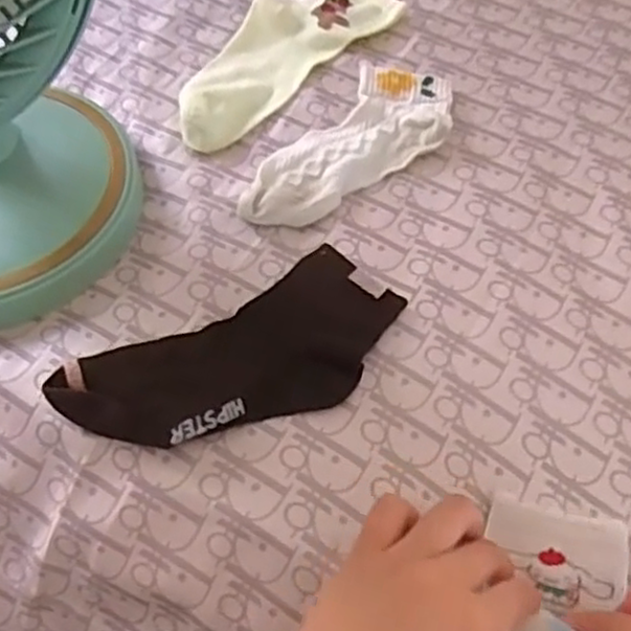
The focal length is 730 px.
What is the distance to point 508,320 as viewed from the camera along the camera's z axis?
0.457 meters

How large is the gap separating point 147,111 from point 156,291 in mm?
170

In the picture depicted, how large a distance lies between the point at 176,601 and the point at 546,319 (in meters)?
0.279

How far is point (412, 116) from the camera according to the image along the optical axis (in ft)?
1.755

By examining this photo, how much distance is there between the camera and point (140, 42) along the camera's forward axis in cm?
60.6

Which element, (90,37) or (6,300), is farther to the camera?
(90,37)

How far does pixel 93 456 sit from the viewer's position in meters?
0.422

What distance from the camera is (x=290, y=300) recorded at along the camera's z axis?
454 millimetres

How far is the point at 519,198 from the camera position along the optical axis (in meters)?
0.510

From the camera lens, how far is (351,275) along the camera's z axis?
1.525 feet

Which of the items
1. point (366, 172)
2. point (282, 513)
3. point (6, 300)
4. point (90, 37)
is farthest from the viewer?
point (90, 37)

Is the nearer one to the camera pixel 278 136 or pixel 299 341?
pixel 299 341

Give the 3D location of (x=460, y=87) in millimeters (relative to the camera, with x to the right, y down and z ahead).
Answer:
(112, -176, 568)

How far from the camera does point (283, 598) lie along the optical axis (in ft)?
1.261

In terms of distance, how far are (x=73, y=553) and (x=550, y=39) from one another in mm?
518

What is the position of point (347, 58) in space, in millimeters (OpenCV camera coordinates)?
(26, -205, 586)

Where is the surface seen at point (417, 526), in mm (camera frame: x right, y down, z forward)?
(46, 96, 329)

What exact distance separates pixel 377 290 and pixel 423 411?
0.084 m

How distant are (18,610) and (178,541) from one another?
0.127 m

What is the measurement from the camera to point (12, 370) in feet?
1.456

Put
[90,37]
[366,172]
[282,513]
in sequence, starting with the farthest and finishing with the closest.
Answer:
[90,37] > [366,172] > [282,513]

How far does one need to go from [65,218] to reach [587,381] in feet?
1.169

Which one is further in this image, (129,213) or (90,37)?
(90,37)
